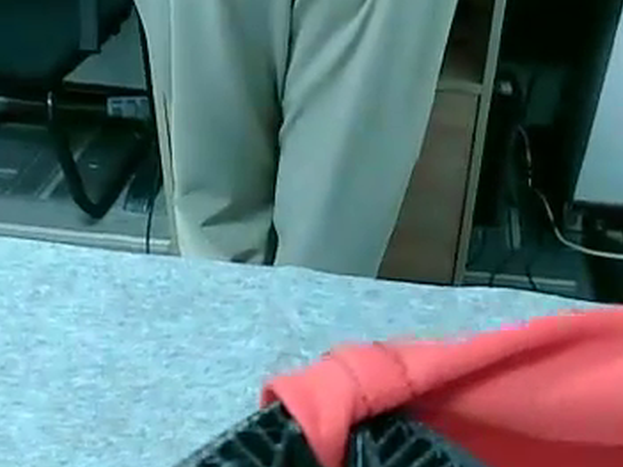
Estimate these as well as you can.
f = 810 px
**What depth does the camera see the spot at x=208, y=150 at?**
around 90 centimeters

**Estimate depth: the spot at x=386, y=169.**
around 88 centimeters

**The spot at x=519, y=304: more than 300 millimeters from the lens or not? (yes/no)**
yes

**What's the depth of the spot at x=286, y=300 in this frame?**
around 64 centimeters

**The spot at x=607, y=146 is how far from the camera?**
around 139 centimeters

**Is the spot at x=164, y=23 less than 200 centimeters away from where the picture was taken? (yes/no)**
yes

